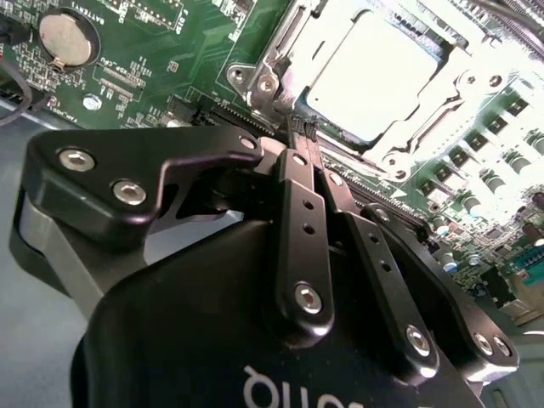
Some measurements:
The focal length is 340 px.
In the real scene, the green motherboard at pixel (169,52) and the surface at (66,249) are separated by ten centimetres, point to point.
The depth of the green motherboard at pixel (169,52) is fourteen centimetres.
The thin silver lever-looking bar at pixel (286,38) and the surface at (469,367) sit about twelve centimetres from each other.
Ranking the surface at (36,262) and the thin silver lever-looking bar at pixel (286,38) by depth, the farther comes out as the thin silver lever-looking bar at pixel (286,38).
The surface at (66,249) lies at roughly seven centimetres from the camera.
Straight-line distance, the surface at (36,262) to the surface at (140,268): three centimetres.
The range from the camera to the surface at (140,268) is seven centimetres.
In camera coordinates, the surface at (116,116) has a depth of sixteen centimetres.
